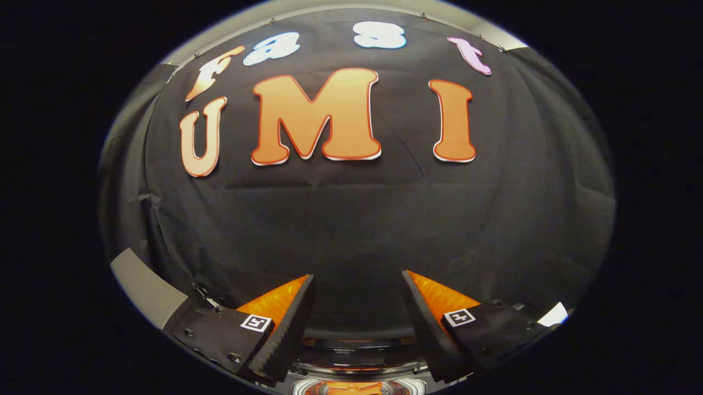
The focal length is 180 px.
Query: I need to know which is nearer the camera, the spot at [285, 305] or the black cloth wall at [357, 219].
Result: The spot at [285, 305] is nearer.
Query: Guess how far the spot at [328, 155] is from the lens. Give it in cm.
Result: Around 44.5 cm.
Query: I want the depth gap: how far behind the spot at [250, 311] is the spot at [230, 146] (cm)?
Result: Close to 36.9 cm.
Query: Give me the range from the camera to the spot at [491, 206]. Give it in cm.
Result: Depth: 50.1 cm.
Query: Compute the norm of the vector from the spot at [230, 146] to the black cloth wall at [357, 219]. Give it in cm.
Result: That's roughly 48.4 cm.
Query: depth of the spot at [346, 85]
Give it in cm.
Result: Around 39.8 cm.
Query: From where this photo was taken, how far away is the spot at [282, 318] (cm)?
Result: The depth is 7.6 cm.
